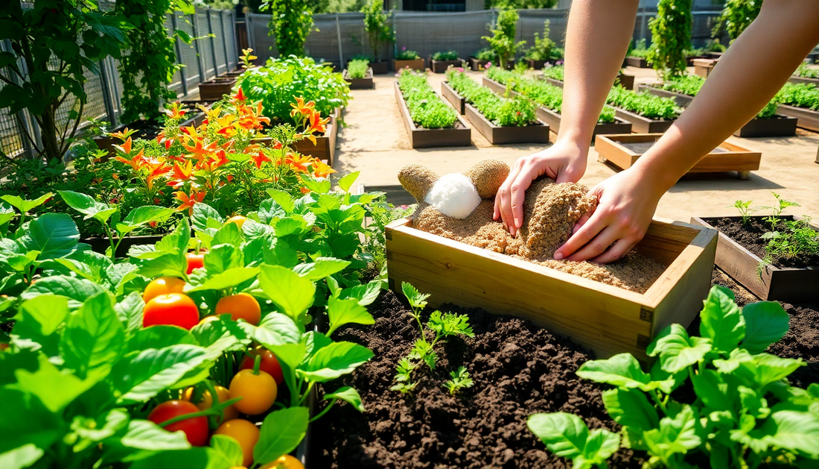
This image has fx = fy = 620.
quick check: the white perlite clump or the wooden planter box at 557,288 closer to cam? The wooden planter box is nearer.
What depth would a depth sensor at the camera report for the seedling in soil at 423,344 in cm? Roughly is fine. 85 cm or so.
How far off is pixel 728,92 from whoever took this picture in cm? Roughly is fine. Around 87 cm.
Now find how far the wooden planter box at 557,288 is from the ripe tomato at 185,425. (in cm) Roughly is fine. My estimate is 53 cm.
Which has more distance from the camera: the ripe tomato at 185,425 or pixel 493,365? Pixel 493,365 is further.
If you measured straight from the seedling in soil at 423,344 to the white perlite clump at 453,195 with a ruler, what would you get in cm? Roughly is fine. It's about 39 cm.
